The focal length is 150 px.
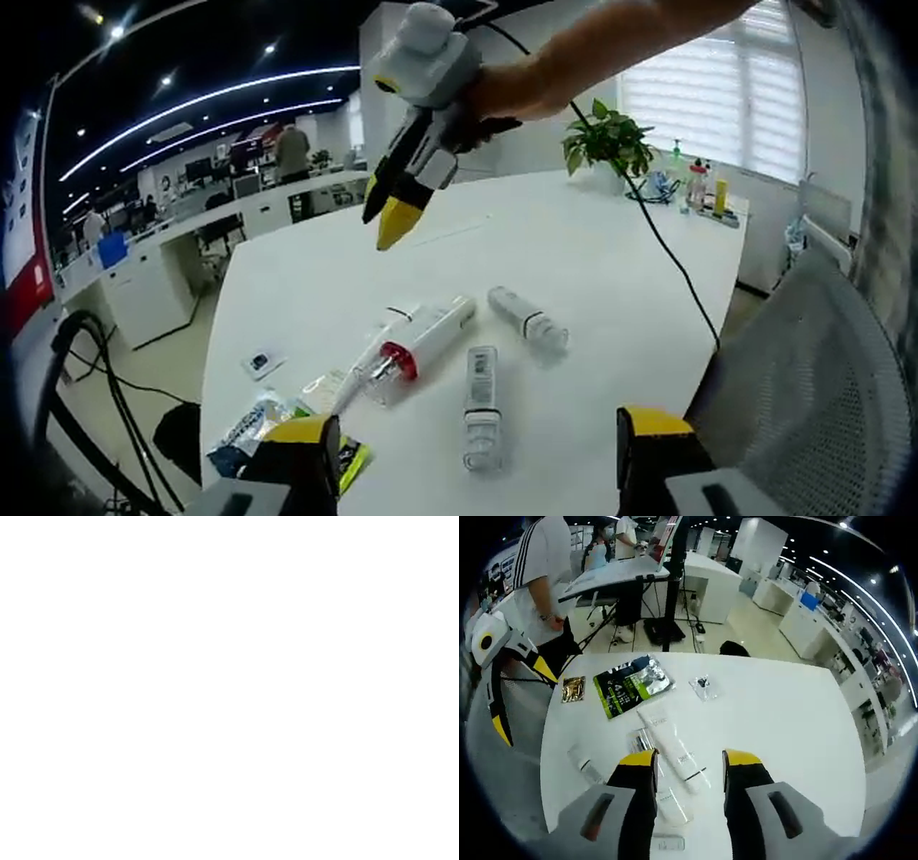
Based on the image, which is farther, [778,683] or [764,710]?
[778,683]

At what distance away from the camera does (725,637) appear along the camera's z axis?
176.3 cm

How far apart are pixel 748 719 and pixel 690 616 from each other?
1834 millimetres

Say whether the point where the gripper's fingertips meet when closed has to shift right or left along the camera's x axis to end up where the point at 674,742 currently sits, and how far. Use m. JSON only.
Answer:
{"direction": "left", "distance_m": 0.039}

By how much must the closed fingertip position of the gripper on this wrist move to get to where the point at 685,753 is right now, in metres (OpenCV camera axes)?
(-0.020, 0.065, 0.121)

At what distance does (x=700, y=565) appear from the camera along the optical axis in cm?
128.7

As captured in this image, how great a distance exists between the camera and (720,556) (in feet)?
10.724

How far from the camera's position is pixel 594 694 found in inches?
10.77

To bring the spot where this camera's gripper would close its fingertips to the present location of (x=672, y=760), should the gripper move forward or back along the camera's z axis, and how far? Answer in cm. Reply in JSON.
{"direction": "forward", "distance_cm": 10.9}

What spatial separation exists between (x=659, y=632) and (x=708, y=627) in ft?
2.242

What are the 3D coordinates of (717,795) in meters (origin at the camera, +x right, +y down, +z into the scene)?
(0.048, 0.192, 0.211)

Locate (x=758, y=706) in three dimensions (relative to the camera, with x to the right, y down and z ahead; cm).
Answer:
(16.6, 5.1, 34.1)

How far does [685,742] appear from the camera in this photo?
0.260m

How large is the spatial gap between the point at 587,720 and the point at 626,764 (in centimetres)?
22.4

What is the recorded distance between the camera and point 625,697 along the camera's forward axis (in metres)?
0.286

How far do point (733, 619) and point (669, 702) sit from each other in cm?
223.4

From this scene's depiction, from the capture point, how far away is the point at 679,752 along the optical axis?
24.8cm

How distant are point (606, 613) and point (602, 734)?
5.035 ft

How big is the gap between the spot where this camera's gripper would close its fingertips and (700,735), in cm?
15.2

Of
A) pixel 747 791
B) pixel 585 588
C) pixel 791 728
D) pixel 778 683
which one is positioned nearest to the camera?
pixel 747 791

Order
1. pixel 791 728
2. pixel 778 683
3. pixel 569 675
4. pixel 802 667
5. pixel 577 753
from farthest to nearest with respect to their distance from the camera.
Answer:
pixel 802 667 > pixel 778 683 > pixel 791 728 > pixel 569 675 > pixel 577 753

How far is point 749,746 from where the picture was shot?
27.5 cm

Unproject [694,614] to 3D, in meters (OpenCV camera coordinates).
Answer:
(0.057, -0.933, 1.838)

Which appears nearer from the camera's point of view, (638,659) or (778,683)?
(638,659)

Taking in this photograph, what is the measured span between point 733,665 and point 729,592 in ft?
5.203

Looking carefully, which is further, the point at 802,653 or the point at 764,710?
the point at 802,653

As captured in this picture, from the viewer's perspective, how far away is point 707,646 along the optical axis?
158.8 centimetres
